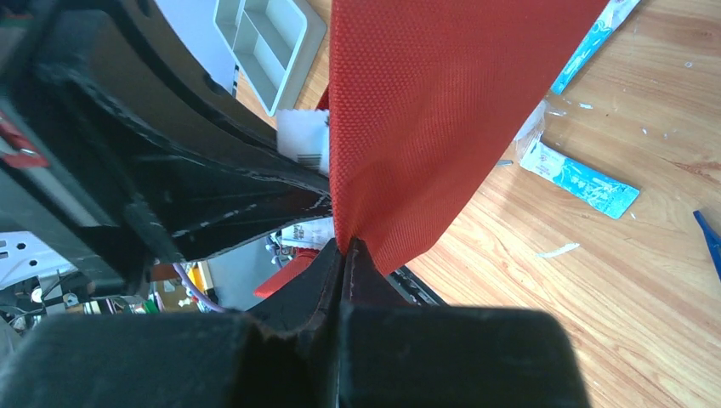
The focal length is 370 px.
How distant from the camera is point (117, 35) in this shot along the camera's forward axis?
0.089m

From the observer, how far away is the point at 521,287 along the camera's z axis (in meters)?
0.301

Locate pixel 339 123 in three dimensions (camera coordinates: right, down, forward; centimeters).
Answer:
(-0.5, -2.1, 9.6)

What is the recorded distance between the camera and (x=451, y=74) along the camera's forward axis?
4.24 inches

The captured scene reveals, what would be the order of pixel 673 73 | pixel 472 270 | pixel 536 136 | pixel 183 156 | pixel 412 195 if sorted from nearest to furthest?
pixel 183 156, pixel 412 195, pixel 673 73, pixel 536 136, pixel 472 270

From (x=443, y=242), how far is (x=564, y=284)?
0.111 m

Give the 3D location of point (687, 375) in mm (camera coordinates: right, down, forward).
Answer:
(208, 109, 228)

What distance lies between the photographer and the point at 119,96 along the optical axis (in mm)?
85

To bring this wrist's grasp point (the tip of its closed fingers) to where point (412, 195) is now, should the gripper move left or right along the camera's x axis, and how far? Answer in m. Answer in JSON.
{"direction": "right", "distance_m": 0.027}

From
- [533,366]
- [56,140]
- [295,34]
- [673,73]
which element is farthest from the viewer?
[295,34]

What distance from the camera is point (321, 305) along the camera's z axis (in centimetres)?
8.0

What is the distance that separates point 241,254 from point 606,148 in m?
0.648

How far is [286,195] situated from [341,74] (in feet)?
0.250

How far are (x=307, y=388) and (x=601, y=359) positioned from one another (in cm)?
28.6

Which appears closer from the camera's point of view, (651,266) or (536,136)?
(651,266)

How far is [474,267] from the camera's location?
332 mm

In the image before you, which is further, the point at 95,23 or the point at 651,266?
the point at 651,266

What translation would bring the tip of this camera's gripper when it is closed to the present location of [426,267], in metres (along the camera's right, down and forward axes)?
(0.077, 0.049, 0.226)

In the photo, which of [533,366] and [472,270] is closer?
[533,366]

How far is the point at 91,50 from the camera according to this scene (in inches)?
3.13

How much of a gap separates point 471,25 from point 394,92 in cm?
3.0

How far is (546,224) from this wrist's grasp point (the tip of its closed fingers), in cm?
19.9

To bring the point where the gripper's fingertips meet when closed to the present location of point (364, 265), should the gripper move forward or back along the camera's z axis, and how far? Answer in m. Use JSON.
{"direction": "back", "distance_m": 0.041}

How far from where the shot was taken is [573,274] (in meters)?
0.269

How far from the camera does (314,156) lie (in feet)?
0.490

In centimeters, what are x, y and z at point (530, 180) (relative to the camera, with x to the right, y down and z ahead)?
(13.5, -1.7, 28.3)

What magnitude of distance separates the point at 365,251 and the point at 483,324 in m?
0.091
